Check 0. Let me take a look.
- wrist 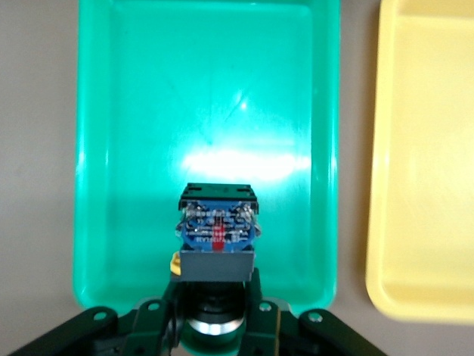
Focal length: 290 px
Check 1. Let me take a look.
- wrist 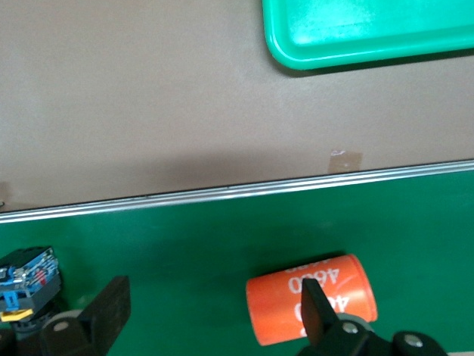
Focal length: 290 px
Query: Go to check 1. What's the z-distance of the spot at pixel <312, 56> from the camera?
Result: About 23.4 centimetres.
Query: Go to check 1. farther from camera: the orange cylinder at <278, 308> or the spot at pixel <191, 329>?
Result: I'd go with the spot at pixel <191, 329>.
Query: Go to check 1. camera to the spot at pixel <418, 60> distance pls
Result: Depth: 25.2 centimetres.
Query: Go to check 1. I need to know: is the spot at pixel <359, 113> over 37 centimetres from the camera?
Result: No.
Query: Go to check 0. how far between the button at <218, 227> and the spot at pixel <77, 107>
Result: About 22.7 centimetres apart.
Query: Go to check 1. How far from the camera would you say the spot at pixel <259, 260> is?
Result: The camera is 22.3 centimetres from the spot at pixel <259, 260>.
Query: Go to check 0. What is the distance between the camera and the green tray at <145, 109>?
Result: It's about 30.1 centimetres away.
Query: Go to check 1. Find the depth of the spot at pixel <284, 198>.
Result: Estimated at 21.2 centimetres.
